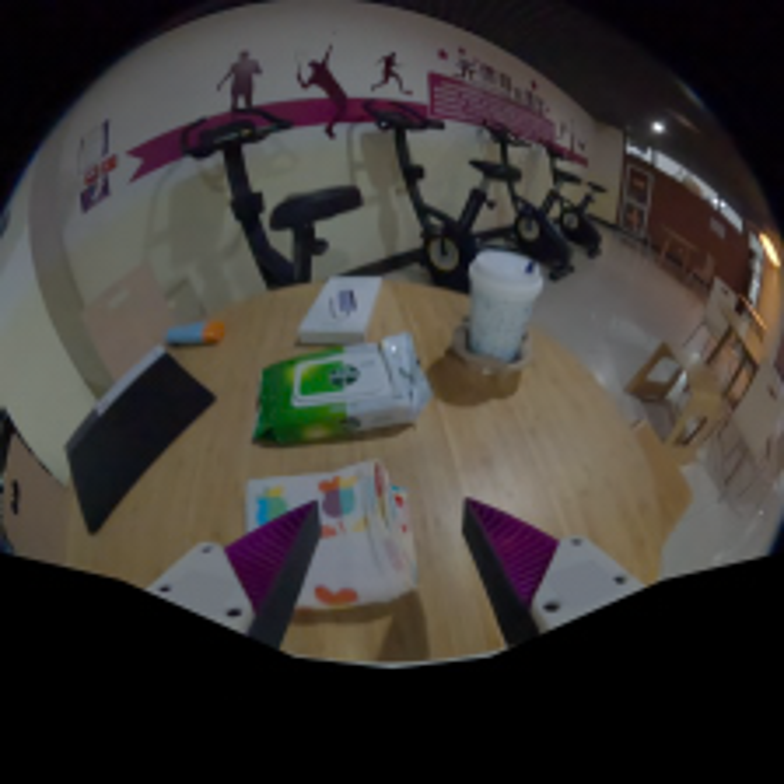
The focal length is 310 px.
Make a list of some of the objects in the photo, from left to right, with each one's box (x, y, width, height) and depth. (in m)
- blue and orange tube: [164, 322, 60, 24]; 0.477 m
- black exercise bike: [182, 108, 182, 179]; 0.736 m
- white patterned cloth: [245, 462, 171, 147]; 0.205 m
- green wet wipes pack: [256, 332, 174, 112]; 0.341 m
- white box: [298, 276, 84, 70]; 0.485 m
- black exercise bike: [364, 102, 158, 188]; 1.738 m
- white plastic cup: [469, 248, 73, 112]; 0.304 m
- black exercise bike: [483, 122, 91, 158]; 2.416 m
- black exercise bike: [542, 147, 64, 112]; 3.001 m

